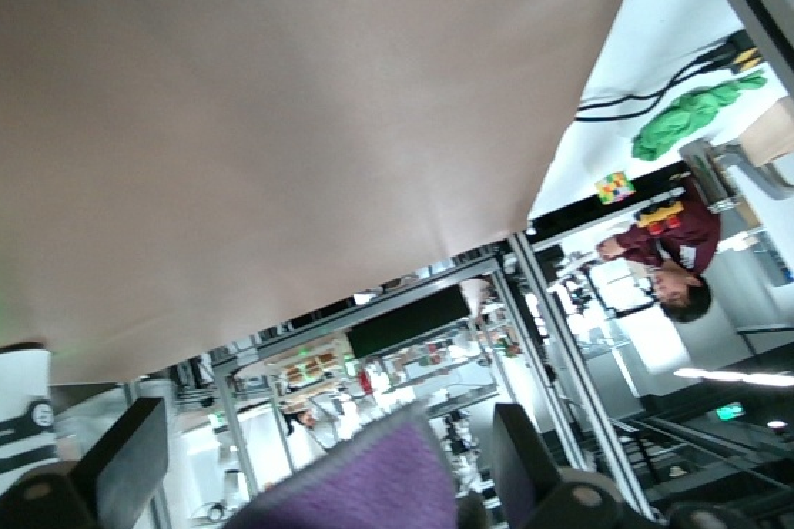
Operator: Should you shift left or right to be lined up with the purple cloth at (378, 498)?
Robot: Right
Operator: depth from camera for the purple cloth at (378, 498)
Robot: 14.6 centimeters
